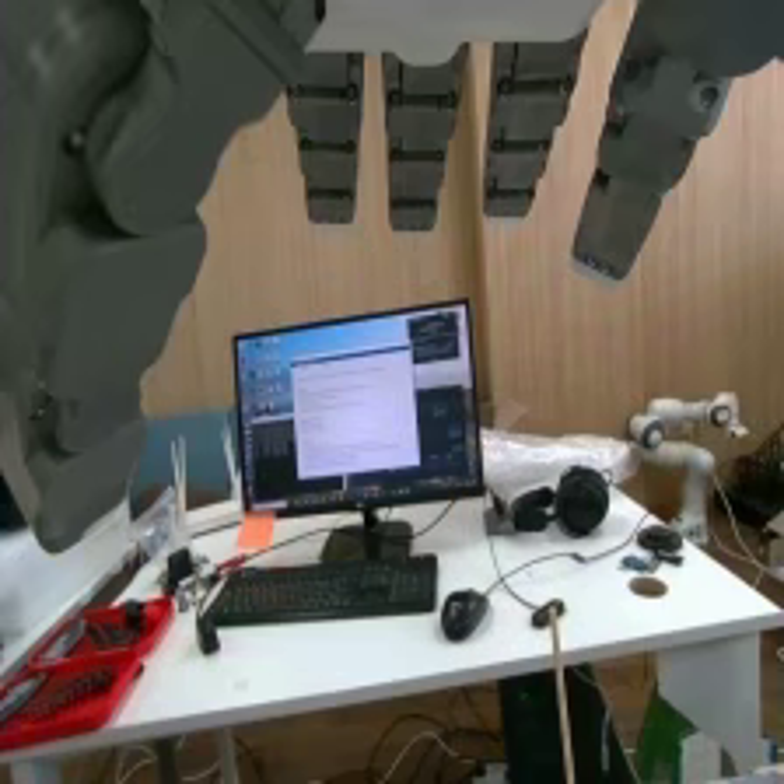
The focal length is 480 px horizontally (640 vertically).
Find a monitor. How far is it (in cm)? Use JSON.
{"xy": [358, 411], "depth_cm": 106.6}
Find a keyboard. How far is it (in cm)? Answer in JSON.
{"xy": [323, 593], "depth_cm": 91.2}
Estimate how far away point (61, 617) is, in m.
1.010
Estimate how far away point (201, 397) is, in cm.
281.3
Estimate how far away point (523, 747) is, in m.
0.946
